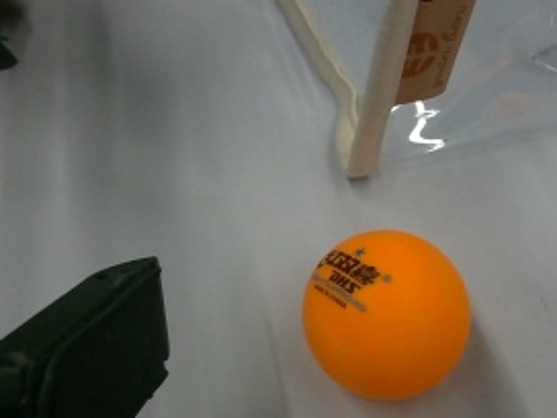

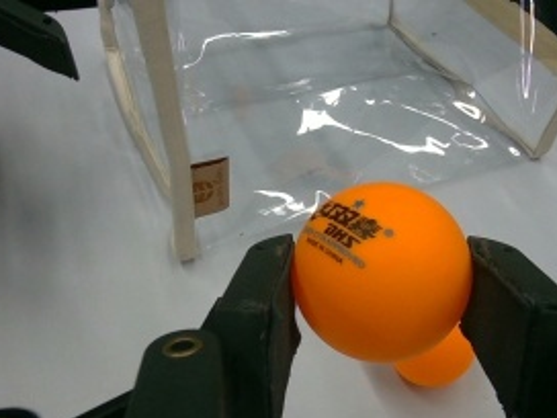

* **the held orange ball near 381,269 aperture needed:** 3.2 centimetres.
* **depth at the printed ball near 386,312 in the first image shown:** 9.0 centimetres.
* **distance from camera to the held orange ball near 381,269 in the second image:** 7.0 centimetres.
